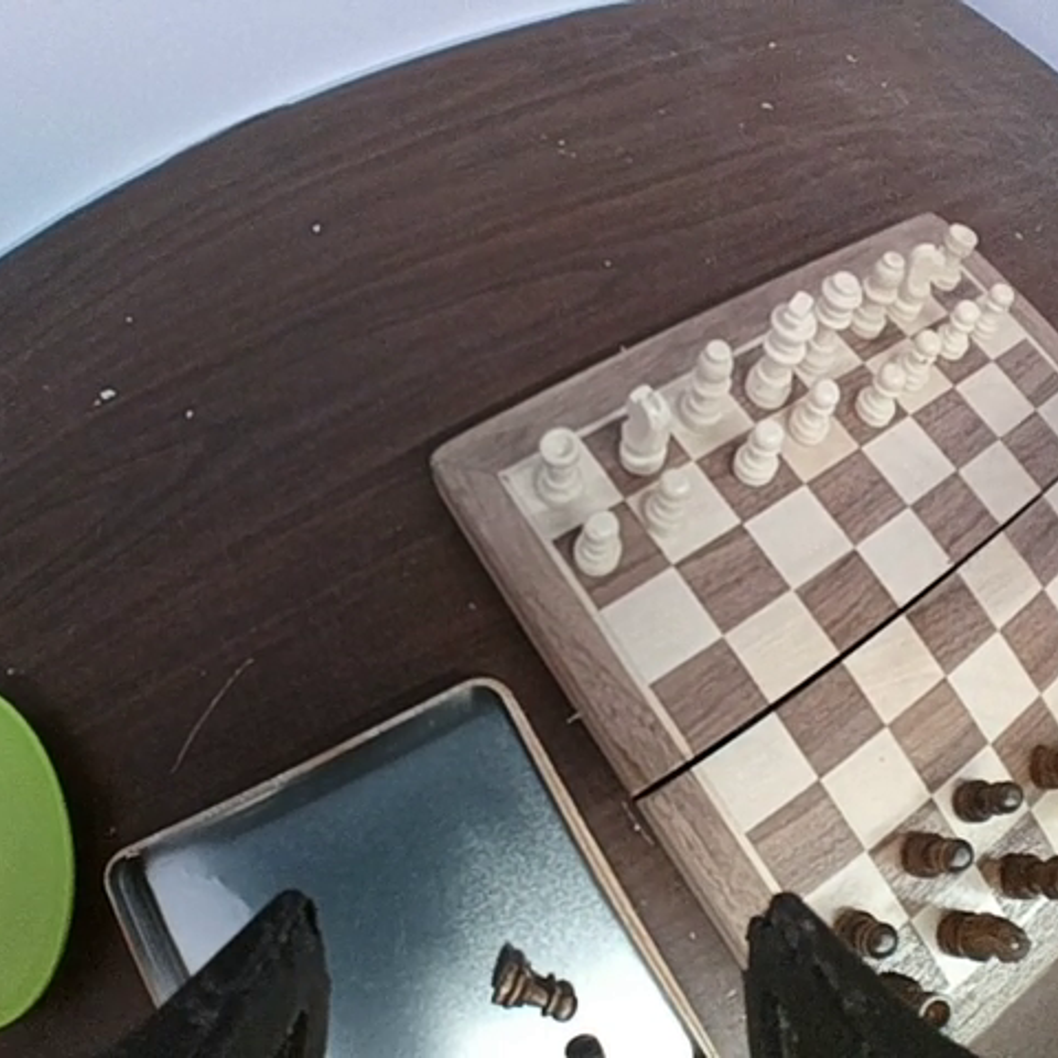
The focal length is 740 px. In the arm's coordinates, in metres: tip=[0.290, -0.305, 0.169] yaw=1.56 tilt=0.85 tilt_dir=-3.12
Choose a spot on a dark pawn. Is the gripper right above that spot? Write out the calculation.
Dark pawn: at (981, 937)
Going straight down, the gripper lands at: (549, 894)
Offset right in the picture ~ 0.131 m
Offset up in the picture ~ -0.024 m
Picture right, in the arm's axes = (cos(yaw), sin(yaw)) = (cos(1.56), sin(1.56)) = (0.011, 1.000)
Picture up, in the arm's axes = (-sin(yaw), cos(yaw)) = (-1.000, 0.011)
Move = offset right * picture right + offset up * picture up = 0.131 * (0.011, 1.000) + (-0.024) * (-1.000, 0.011) = (0.025, 0.131) m
New position = tip + move = (0.290, -0.305) + (0.025, 0.131) = (0.315, -0.174) m
Distance to move = sqrt(0.025**2 + 0.131**2) = 0.133 m
Lined up (within 0.02 m)? 0.133 >= 0.02, so no
